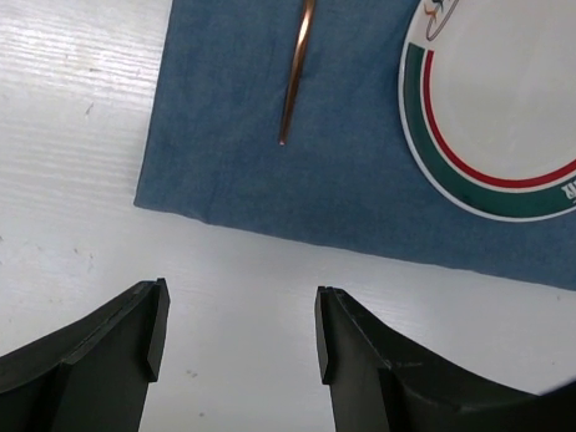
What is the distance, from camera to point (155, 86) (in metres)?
0.320

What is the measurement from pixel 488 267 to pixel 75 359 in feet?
1.183

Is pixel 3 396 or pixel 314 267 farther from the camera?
pixel 314 267

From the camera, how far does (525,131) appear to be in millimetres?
362

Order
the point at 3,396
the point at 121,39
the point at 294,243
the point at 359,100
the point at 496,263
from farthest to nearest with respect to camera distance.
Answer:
the point at 496,263 > the point at 294,243 > the point at 359,100 > the point at 121,39 > the point at 3,396

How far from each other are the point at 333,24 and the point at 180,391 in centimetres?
29.5

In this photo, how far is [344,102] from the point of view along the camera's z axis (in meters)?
0.337

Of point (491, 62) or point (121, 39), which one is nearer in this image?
point (121, 39)

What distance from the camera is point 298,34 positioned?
0.321 metres

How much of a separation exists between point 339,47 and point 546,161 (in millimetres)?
175

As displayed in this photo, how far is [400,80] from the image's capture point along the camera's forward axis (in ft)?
1.073

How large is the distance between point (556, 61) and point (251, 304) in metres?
0.276

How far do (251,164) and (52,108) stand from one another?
0.135m

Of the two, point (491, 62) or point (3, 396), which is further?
point (491, 62)

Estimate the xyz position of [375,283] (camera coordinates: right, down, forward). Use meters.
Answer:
(0.068, 0.053, 0.383)

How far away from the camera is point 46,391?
73 millimetres

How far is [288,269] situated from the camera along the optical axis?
36.9 centimetres

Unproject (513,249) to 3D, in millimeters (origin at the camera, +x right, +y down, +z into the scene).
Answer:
(174, 26, 387)

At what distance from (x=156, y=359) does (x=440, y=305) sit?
29.9 centimetres

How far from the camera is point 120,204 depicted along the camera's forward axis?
33.6 centimetres

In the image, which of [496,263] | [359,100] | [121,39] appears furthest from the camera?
[496,263]

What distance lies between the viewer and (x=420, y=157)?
0.341m

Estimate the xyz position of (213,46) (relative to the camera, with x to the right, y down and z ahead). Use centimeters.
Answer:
(-4.8, -10.8, 31.6)
